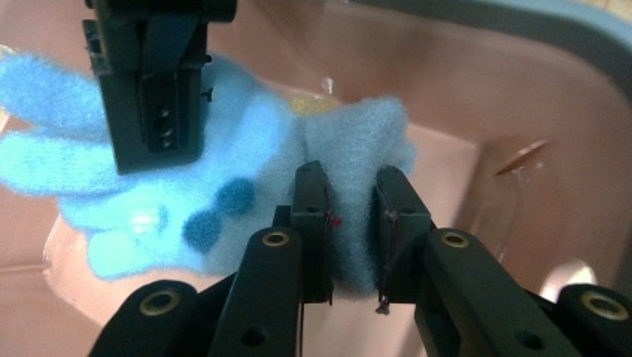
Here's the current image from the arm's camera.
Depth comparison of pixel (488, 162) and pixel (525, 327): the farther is pixel (488, 162).
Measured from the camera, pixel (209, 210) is 97 mm away.
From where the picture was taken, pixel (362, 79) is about 149 mm away.
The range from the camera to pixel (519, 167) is 148 mm.
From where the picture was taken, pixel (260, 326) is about 49 mm away.
